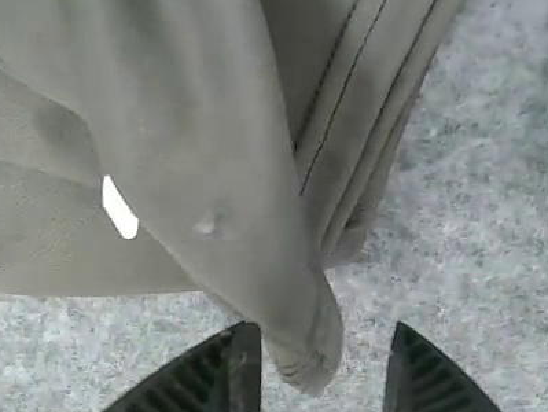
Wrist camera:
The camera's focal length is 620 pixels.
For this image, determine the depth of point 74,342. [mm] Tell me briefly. The range from the camera to point 74,342 is 203mm.
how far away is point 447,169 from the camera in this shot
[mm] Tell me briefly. Point 447,169 sits 180mm from the camera.
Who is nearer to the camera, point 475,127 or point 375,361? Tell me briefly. Comparing point 475,127 with point 375,361, the nearer to the camera is point 475,127.
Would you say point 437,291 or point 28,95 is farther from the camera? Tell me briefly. Of point 437,291 and point 28,95, the one sitting further away is point 437,291.
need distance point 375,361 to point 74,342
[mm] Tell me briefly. The direct distance between point 375,361 and point 74,342 works out to 99mm.
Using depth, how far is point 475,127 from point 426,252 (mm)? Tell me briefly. A straight line from point 475,127 to point 426,252 would be 40mm long.
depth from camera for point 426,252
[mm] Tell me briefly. The distance between the lens and point 426,252 is 189mm.
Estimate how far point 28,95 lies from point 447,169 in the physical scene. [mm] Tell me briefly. The straight-line distance between point 447,169 and point 28,95 is 115mm.
